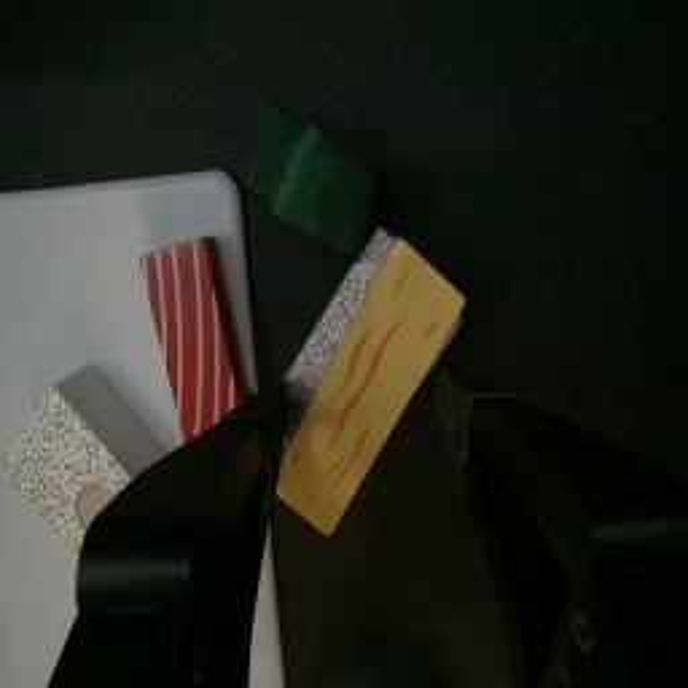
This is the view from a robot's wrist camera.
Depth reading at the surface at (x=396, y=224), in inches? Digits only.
6.2
